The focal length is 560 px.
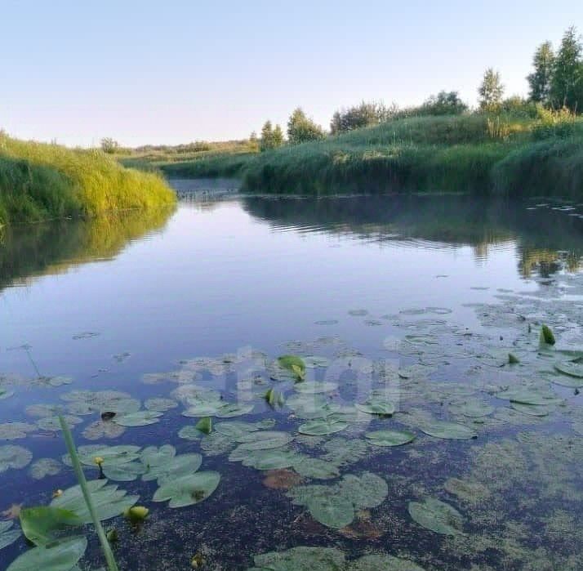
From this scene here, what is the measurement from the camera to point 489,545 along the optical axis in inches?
47.2

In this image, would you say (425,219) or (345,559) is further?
(425,219)

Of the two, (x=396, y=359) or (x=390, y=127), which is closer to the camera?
(x=396, y=359)

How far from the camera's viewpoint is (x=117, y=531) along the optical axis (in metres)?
1.29

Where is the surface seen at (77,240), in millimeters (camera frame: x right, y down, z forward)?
(-2558, -536, 6688)

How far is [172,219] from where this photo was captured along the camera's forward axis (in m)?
9.79

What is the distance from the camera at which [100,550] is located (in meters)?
1.24

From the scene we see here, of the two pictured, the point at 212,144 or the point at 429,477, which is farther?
the point at 212,144

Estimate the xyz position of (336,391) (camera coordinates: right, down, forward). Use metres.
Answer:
(0.16, 0.39, 2.04)

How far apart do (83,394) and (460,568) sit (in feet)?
4.82

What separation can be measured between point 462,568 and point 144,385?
4.59ft

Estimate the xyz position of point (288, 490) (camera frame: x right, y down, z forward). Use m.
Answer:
(-0.01, 0.52, 1.43)

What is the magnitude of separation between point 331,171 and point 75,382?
12726mm

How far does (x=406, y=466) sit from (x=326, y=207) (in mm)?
9516

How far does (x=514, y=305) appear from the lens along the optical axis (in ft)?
9.94

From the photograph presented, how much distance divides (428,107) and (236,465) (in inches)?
926

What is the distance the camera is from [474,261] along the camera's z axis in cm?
445

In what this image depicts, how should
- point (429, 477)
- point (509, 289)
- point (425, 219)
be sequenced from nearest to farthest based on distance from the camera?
point (429, 477), point (509, 289), point (425, 219)

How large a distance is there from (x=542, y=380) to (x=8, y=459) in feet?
5.82

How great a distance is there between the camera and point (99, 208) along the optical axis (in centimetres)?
1010

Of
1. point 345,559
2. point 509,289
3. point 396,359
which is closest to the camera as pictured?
point 345,559

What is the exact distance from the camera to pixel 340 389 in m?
2.05

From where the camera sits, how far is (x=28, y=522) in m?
1.26
